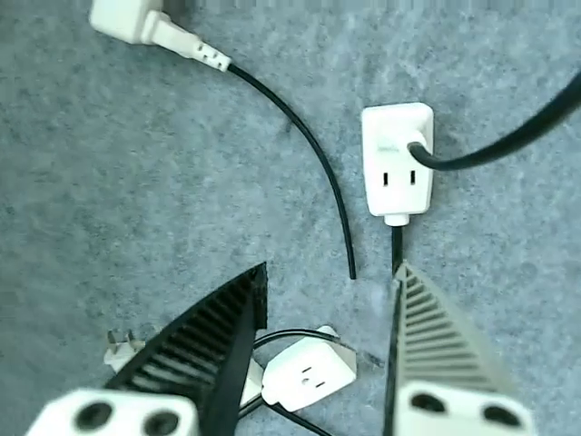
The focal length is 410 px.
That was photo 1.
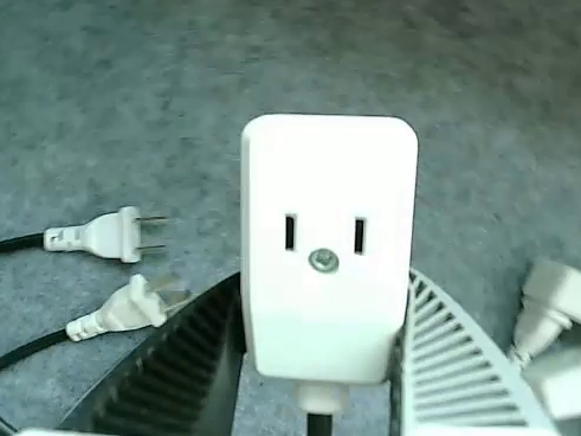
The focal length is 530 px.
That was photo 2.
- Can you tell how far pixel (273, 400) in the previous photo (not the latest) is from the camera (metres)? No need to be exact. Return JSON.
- {"estimate_m": 0.24}
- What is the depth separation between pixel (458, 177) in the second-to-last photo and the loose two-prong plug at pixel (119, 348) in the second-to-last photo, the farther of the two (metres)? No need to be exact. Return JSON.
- {"estimate_m": 0.07}
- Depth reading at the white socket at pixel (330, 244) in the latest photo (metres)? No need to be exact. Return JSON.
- {"estimate_m": 0.10}
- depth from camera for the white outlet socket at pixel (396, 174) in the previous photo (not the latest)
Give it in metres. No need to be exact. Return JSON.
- {"estimate_m": 0.18}
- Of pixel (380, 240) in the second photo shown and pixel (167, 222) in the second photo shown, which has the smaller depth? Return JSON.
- {"estimate": "pixel (380, 240) in the second photo shown"}
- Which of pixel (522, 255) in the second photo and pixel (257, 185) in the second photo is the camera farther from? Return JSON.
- {"estimate": "pixel (522, 255) in the second photo"}
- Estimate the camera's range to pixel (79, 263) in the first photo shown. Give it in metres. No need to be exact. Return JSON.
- {"estimate_m": 0.25}
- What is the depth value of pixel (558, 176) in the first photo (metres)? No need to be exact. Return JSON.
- {"estimate_m": 0.19}
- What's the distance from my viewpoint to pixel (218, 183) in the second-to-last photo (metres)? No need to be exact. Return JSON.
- {"estimate_m": 0.22}
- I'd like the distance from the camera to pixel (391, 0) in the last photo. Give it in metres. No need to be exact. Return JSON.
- {"estimate_m": 0.26}
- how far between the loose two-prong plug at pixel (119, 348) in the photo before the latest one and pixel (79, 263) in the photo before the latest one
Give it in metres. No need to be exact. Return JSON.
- {"estimate_m": 0.06}
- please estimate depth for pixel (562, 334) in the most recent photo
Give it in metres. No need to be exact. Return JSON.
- {"estimate_m": 0.26}
